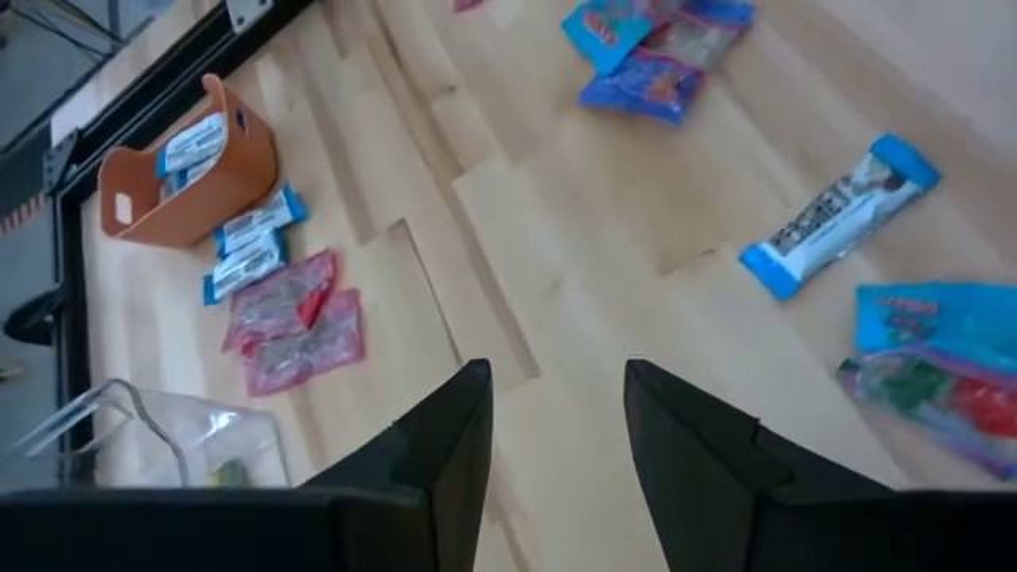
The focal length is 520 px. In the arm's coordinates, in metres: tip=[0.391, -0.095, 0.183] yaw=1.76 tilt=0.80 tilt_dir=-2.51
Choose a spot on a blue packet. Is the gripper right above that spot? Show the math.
Blue packet: pixel (947, 318)
Where the gripper would land: (676, 439)
Offset right in the image ≈ 0.124 m
Offset up in the image ≈ 0.046 m
Image right, in the arm's axes = (cos(yaw), sin(yaw)) = (cos(1.76), sin(1.76)) = (-0.188, 0.982)
Image up, in the arm's axes = (-sin(yaw), cos(yaw)) = (-0.982, -0.188)
Move = offset right * image right + offset up * image up = 0.124 * (-0.188, 0.982) + 0.046 * (-0.982, -0.188) = (-0.068, 0.113) m
Target = tip + move = (0.391, -0.095) + (-0.068, 0.113) = (0.323, 0.018) m
Distance to move = sqrt((-0.068)^2 + 0.113^2) = 0.132 m
Lined up (within 0.02 m)? 0.132 >= 0.02, so no
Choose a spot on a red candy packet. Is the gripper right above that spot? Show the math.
Red candy packet: pixel (283, 359)
Where the gripper would land: (676, 439)
Offset right in the image ≈ -0.275 m
Offset up in the image ≈ 0.065 m
Image right, in the arm's axes = (cos(yaw), sin(yaw)) = (cos(1.76), sin(1.76)) = (-0.188, 0.982)
Image up, in the arm's axes = (-sin(yaw), cos(yaw)) = (-0.982, -0.188)
Move = offset right * image right + offset up * image up = -0.275 * (-0.188, 0.982) + 0.065 * (-0.982, -0.188) = (-0.012, -0.282) m
Target = tip + move = (0.391, -0.095) + (-0.012, -0.282) = (0.379, -0.377) m
Distance to move = sqrt((-0.012)^2 + (-0.282)^2) = 0.282 m
Lined up (within 0.02 m)? 0.282 >= 0.02, so no
